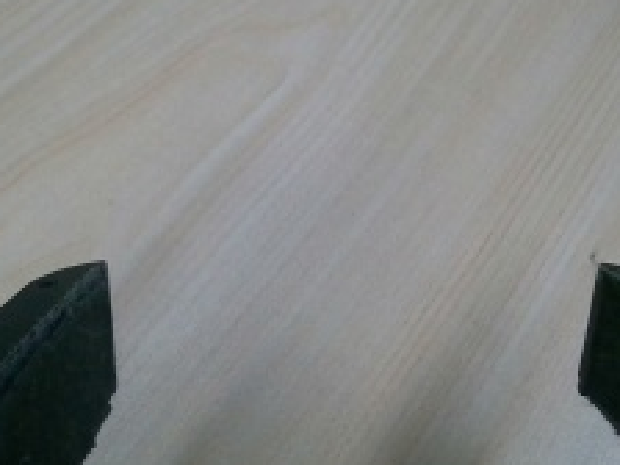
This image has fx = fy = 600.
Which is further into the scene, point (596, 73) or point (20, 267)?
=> point (596, 73)
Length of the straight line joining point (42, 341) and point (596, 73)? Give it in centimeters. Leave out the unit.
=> 16.7
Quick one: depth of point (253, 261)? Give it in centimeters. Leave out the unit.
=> 14.4
